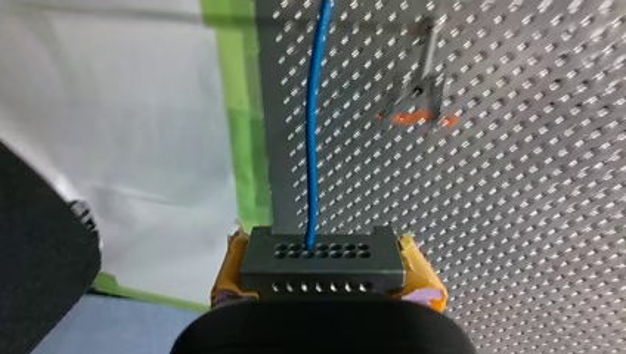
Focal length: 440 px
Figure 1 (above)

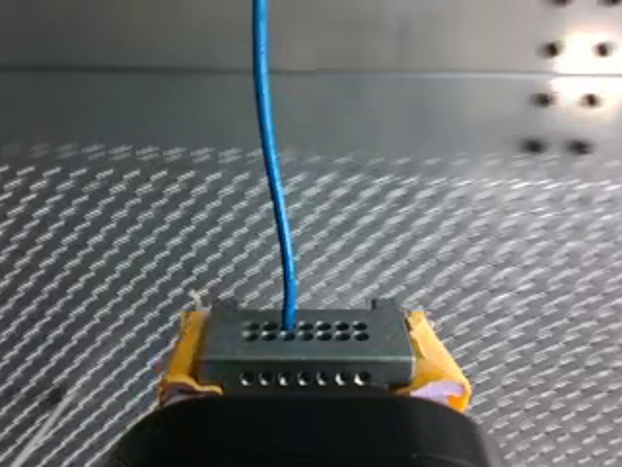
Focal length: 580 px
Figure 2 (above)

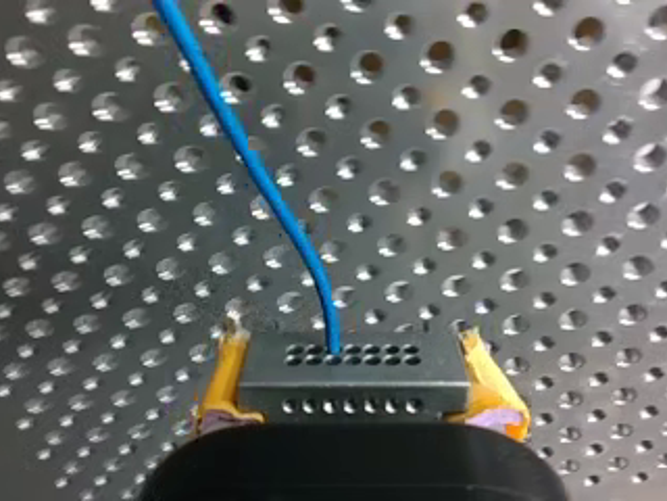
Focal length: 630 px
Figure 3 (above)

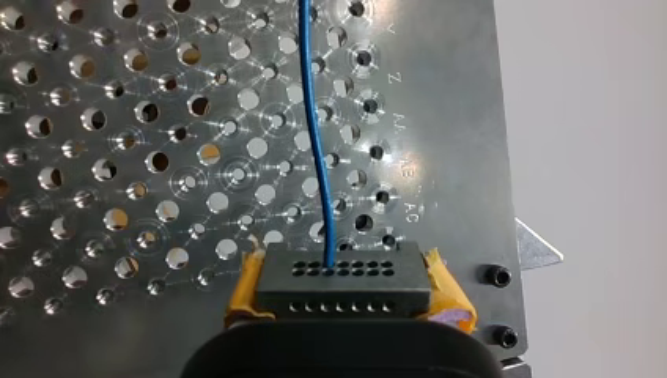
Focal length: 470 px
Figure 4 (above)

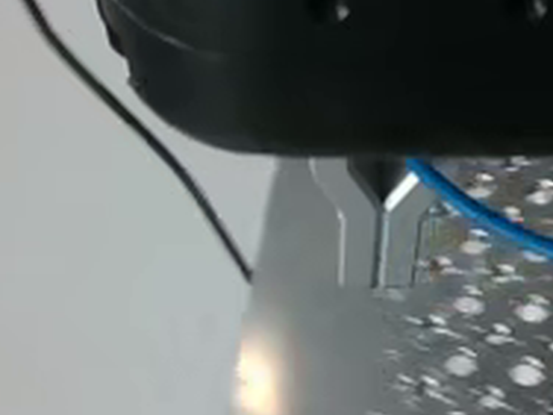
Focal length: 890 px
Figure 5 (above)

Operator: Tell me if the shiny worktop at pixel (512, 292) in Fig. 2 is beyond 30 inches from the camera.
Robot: no
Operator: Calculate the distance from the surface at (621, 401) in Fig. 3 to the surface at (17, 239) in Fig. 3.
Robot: The surface at (17, 239) in Fig. 3 lies at a distance from the surface at (621, 401) in Fig. 3 of about 9.3 inches.
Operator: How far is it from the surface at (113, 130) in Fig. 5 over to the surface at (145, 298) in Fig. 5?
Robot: From the surface at (113, 130) in Fig. 5 to the surface at (145, 298) in Fig. 5 it is 2.8 inches.
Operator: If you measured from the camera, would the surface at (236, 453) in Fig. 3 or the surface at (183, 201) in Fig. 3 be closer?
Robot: The surface at (236, 453) in Fig. 3 and the surface at (183, 201) in Fig. 3 differ in depth, and the closer of them is the surface at (236, 453) in Fig. 3.
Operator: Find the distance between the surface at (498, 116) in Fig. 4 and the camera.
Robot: The surface at (498, 116) in Fig. 4 is at a depth of 8.5 inches.
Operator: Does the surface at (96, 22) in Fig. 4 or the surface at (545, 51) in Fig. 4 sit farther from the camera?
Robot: When the surface at (96, 22) in Fig. 4 and the surface at (545, 51) in Fig. 4 are compared by camera distance, the farther is the surface at (545, 51) in Fig. 4.
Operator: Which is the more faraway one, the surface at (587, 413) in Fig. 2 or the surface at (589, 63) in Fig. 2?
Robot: Seen from the camera, of the surface at (587, 413) in Fig. 2 and the surface at (589, 63) in Fig. 2 the further one is the surface at (587, 413) in Fig. 2.
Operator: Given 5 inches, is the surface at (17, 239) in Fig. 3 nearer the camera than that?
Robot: no
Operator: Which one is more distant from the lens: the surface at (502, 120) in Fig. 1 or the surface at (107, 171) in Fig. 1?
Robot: Seen from the camera, of the surface at (502, 120) in Fig. 1 and the surface at (107, 171) in Fig. 1 the further one is the surface at (107, 171) in Fig. 1.
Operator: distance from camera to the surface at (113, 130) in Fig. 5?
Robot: The surface at (113, 130) in Fig. 5 sits 13.9 inches from the camera.
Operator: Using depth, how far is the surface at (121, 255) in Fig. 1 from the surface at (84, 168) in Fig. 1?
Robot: A string stretched from the surface at (121, 255) in Fig. 1 to the surface at (84, 168) in Fig. 1 would measure 6.2 inches.
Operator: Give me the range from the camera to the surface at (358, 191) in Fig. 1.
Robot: The distance between the lens and the surface at (358, 191) in Fig. 1 is 18.6 inches.
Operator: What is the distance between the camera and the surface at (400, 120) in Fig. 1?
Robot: From the lens, the surface at (400, 120) in Fig. 1 is about 16.2 inches away.
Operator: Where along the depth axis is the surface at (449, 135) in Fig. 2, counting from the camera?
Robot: The surface at (449, 135) in Fig. 2 has a depth from the camera of 15.7 inches.
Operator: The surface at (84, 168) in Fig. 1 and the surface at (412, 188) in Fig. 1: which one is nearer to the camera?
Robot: Of the surface at (84, 168) in Fig. 1 and the surface at (412, 188) in Fig. 1, the camera is closer to the surface at (412, 188) in Fig. 1.
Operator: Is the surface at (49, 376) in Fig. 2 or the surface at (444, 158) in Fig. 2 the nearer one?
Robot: Between the surface at (49, 376) in Fig. 2 and the surface at (444, 158) in Fig. 2, the one that comes first in depth is the surface at (444, 158) in Fig. 2.
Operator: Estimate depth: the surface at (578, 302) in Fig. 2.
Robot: The z-distance from the camera to the surface at (578, 302) in Fig. 2 is 17.0 inches.
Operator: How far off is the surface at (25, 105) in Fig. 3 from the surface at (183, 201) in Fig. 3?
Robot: The surface at (25, 105) in Fig. 3 lies at a distance from the surface at (183, 201) in Fig. 3 of about 2.2 inches.
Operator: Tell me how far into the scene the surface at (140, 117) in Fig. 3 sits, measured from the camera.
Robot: The camera's distance to the surface at (140, 117) in Fig. 3 comes out to 7.8 inches.
